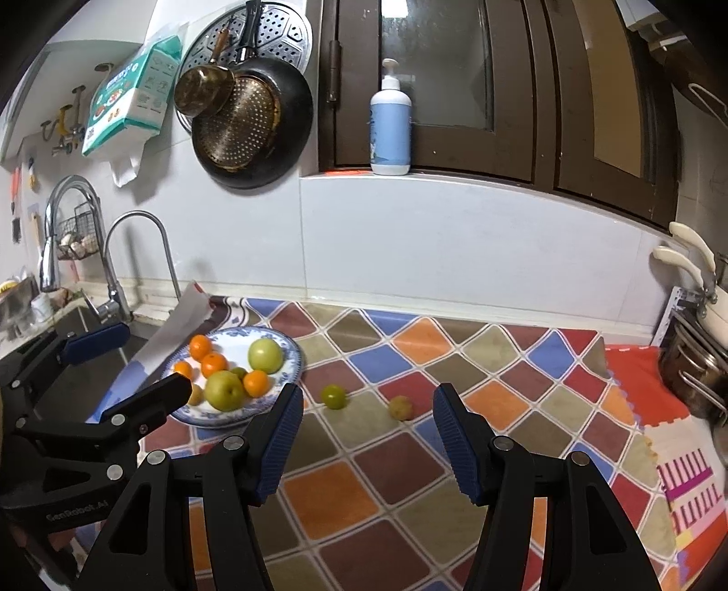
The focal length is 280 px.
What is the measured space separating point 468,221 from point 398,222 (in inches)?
3.95

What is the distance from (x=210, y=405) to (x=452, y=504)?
279 mm

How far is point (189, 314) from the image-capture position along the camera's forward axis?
431mm

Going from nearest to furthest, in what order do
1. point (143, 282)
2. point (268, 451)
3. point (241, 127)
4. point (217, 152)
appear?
point (268, 451), point (241, 127), point (217, 152), point (143, 282)

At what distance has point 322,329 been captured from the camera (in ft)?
1.49

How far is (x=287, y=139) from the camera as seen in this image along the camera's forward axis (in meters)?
0.32

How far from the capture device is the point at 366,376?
0.36m

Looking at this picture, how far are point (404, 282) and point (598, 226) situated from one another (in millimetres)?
339

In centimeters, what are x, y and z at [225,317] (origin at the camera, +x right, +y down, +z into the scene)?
(-27.0, 0.8, 48.4)

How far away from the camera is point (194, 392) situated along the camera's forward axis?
0.977 ft

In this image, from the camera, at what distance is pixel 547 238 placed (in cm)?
34.8

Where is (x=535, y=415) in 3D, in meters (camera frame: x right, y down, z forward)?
(0.209, 0.129, 0.288)

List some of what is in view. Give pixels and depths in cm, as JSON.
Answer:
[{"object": "blue-patterned plate", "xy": [291, 364], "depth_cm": 36.6}, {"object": "small green fruit", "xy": [334, 397], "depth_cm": 30.4}, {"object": "small yellow round fruit", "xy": [401, 408], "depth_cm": 29.0}]

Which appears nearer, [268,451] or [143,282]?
[268,451]

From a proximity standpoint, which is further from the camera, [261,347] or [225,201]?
[225,201]

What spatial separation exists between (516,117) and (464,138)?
102 millimetres

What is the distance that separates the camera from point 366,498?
21.3cm

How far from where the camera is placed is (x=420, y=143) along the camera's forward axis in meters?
0.38
